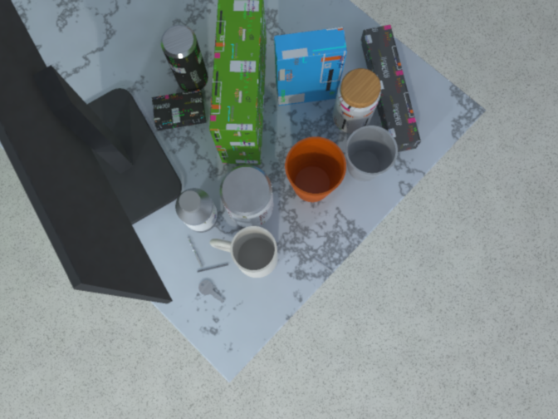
In terms of depth, which comes first from the camera: the mug at pixel column 251, row 250 or the box at pixel column 238, row 81?

Should be the box.

What distance separates the jar at pixel column 356, row 100 from the camera in mm?

Approximately 798mm.

So how far away from us is the cup at pixel column 315, row 168 in this picture in mm?

899mm from the camera.

which one closer to camera, the point at column 254, row 88 or the point at column 399, row 34?

The nearer one is the point at column 254, row 88.

What's the camera's distance to the point at column 226, row 32 in mm?

It's 775mm away.

How far off is the point at column 10, row 123 from whoever took this picture in mm?

Somewhere near 445mm.

For this image, determine the depth of the point at column 253, row 152. Answer in mm.

842mm.

What distance separates the point at column 28, row 188 from the camera in mm?

Roughly 413mm.

